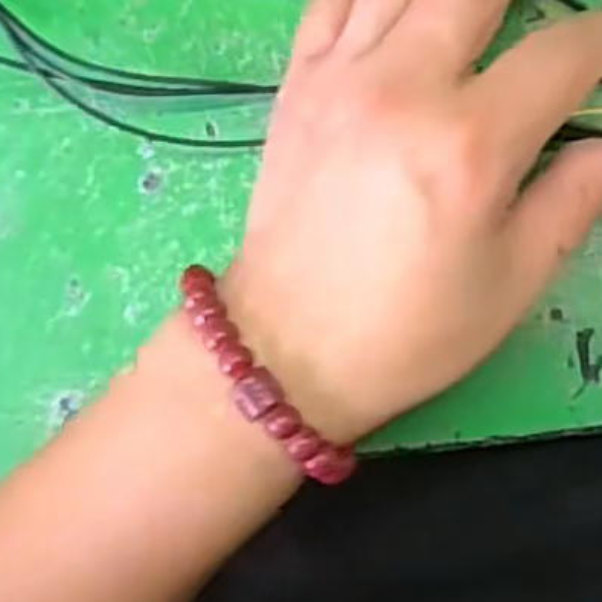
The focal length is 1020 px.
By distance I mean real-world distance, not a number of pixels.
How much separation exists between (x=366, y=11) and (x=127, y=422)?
117 mm

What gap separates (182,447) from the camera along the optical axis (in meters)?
0.25

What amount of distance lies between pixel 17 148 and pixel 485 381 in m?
0.15

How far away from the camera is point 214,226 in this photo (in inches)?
11.97

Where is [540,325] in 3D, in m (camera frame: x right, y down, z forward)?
(0.068, 0.007, 0.291)

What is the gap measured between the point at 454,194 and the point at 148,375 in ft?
0.30

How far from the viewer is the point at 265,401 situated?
244 mm

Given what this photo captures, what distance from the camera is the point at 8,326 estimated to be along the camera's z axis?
12.62 inches

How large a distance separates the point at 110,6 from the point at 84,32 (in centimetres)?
1.1

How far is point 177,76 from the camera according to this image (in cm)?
29.2

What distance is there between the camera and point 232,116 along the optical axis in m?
0.29

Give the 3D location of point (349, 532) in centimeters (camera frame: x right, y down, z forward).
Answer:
(1.7, 7.6, 35.5)

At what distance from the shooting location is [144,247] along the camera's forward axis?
0.31m

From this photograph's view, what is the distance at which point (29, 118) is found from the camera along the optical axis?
0.31 metres

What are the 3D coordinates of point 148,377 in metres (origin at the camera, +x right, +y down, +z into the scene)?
(-0.037, 0.018, 0.262)

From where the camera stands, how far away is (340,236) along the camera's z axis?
239mm
